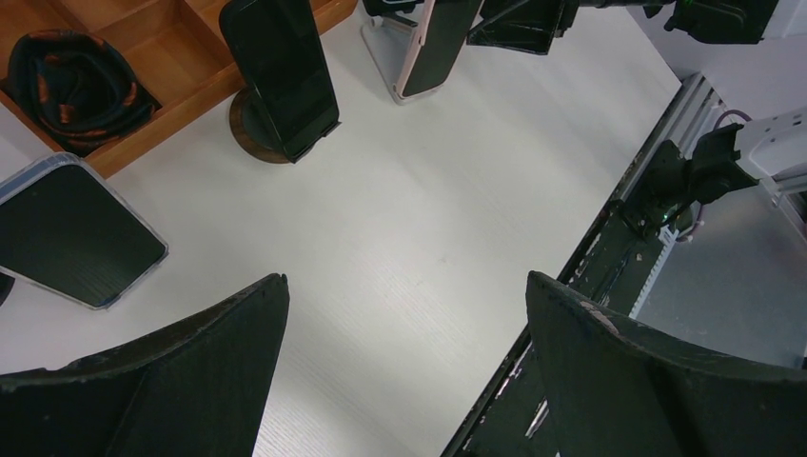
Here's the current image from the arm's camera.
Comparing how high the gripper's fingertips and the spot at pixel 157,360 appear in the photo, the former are higher.
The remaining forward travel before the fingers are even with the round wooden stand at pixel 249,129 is 27 centimetres.
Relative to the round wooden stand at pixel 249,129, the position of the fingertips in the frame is lower.
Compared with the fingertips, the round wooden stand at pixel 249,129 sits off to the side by 16 centimetres to the left.
